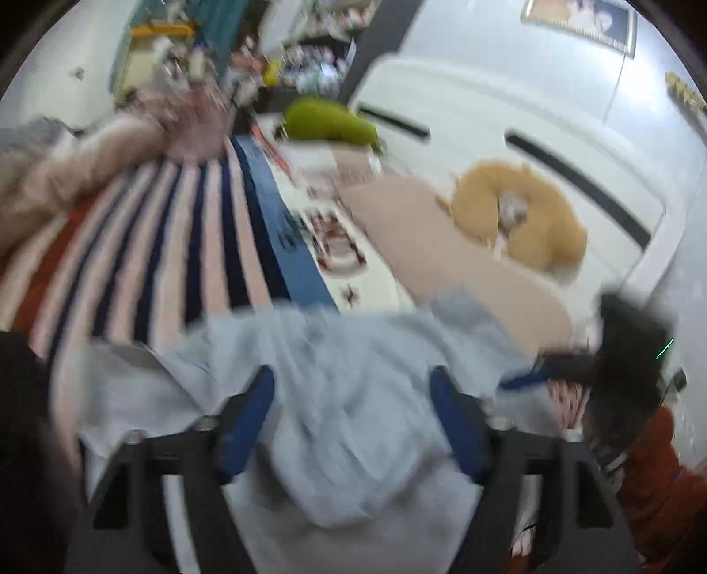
In this photo, of the point at (389, 274) and the green cushion at (329, 122), the one closer to the camera is the point at (389, 274).
In this photo, of the striped blanket at (177, 230) and the point at (424, 245), the one closer to the camera is the striped blanket at (177, 230).
In this photo, of the point at (246, 236) and the point at (362, 124), the one closer to the camera is the point at (246, 236).
In this photo, of the point at (186, 209) and the point at (258, 202), the one closer to the camera is the point at (186, 209).
Seen from the camera, the point at (401, 290) lies at a depth of 0.495 meters.
The straight-line distance between the point at (401, 290) and the striped blanket at (177, 230) is 0.442 meters.
The vector from the point at (258, 202) to the green cushion at (329, 122) has a length of 0.431 meters.
